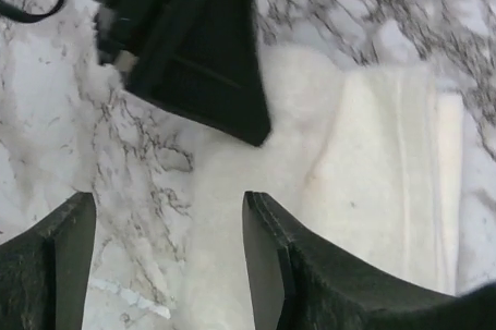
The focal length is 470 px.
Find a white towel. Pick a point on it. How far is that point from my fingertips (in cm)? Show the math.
Where the fingertips would meet: at (170, 201), depth ≈ 14.9 cm
White towel: at (353, 163), depth ≈ 26.0 cm
Ahead = object depth - fingertip depth = 26.0 - 14.9 = 11.1 cm
Right of the fingertips ≈ 9.6 cm
Down from the fingertips ≈ -0.7 cm
Distance = √(ahead² + right² + down²) = √(11.1² + 9.6² + (-0.7)²) = 14.7 cm
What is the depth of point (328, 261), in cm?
8.8
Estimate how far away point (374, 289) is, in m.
0.072
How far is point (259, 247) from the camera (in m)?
0.118
